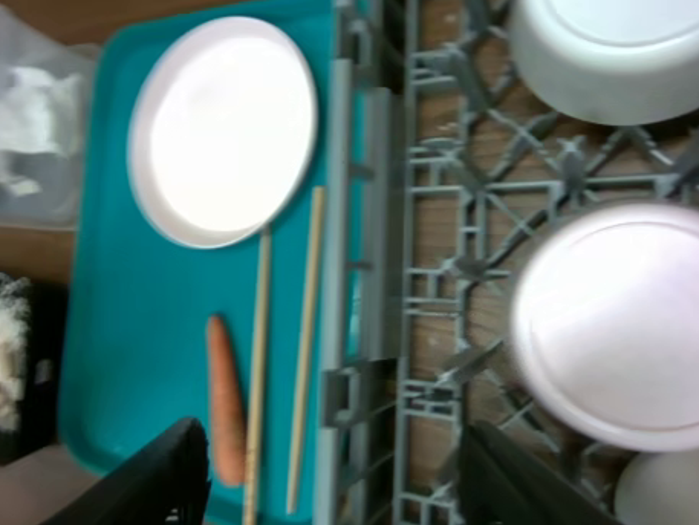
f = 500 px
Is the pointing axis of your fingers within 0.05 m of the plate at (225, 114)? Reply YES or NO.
NO

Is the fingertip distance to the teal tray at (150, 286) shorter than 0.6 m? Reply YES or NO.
YES

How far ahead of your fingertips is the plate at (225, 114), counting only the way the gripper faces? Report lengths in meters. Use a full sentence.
Along where the gripper points, the separation between its tips and the plate at (225, 114) is 0.354 m.

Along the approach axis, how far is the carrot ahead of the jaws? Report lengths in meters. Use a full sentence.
Counting only the direction the gripper points, the carrot is ahead of the jaw tips by 0.229 m.

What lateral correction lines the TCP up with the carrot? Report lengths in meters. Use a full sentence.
Taken left-right from the claw, the carrot is located 0.082 m left.

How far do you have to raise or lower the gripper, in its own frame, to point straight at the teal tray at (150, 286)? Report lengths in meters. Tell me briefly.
Move the gripper 0.133 m down.

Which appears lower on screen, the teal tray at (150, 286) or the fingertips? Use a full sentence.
The fingertips are lower in the image.

